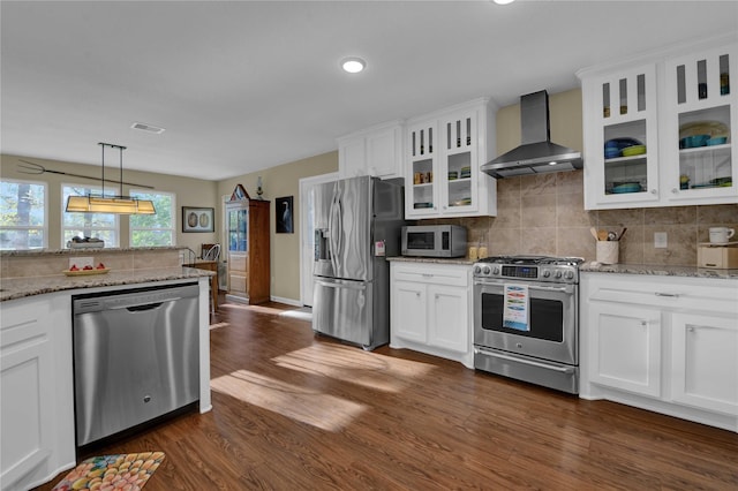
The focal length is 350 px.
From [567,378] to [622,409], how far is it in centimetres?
35

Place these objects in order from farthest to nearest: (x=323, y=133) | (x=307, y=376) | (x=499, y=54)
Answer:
(x=323, y=133) > (x=307, y=376) > (x=499, y=54)

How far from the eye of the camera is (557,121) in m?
3.18

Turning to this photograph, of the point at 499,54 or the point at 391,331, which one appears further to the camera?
the point at 391,331

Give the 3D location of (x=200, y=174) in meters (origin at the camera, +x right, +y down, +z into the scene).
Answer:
(-3.39, -1.42, 7.00)

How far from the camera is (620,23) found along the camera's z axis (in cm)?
214

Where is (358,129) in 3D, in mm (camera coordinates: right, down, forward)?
(-131, -1389, 4180)

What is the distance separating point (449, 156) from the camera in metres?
3.54

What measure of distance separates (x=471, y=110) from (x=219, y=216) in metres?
6.19

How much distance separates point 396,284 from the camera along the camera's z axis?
3.67m

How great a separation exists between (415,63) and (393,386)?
97.5 inches

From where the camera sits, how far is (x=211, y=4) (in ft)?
6.30

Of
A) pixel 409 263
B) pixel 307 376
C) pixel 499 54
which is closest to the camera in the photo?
pixel 499 54

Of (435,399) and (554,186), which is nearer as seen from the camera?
(435,399)

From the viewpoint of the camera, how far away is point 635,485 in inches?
64.7

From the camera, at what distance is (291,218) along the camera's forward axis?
6.04 meters

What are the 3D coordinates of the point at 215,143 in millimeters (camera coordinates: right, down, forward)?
(-2106, -1396, 4770)

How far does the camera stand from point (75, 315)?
1800mm

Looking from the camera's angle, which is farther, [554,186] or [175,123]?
[175,123]

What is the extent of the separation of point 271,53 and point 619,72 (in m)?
2.57

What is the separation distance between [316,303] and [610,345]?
287 cm

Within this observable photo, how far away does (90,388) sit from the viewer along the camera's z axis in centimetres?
185

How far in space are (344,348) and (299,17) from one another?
9.65 ft
